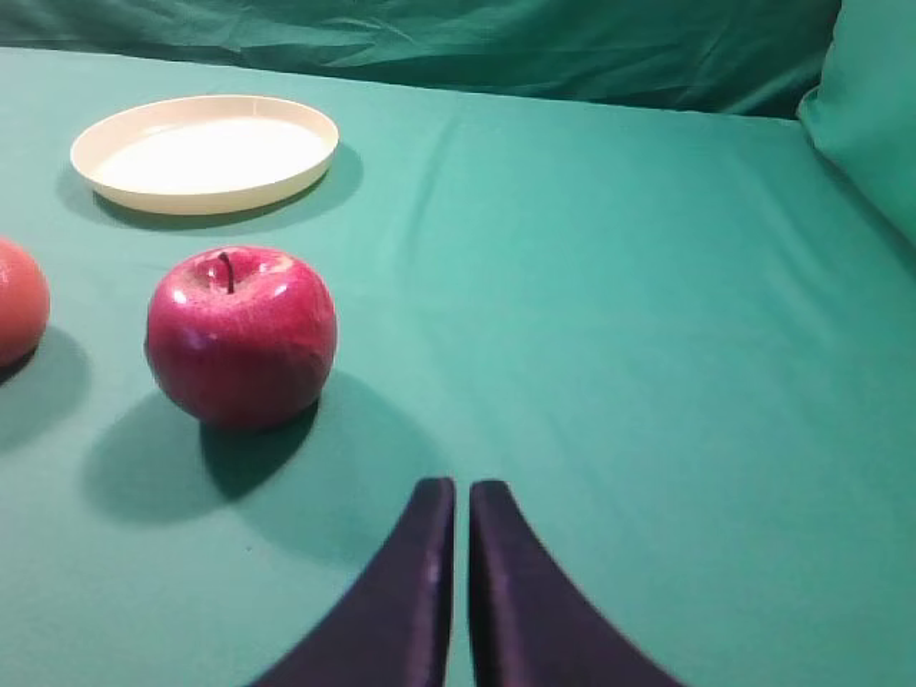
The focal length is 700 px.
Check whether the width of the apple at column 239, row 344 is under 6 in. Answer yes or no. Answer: yes
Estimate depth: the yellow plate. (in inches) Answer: 21.7 in
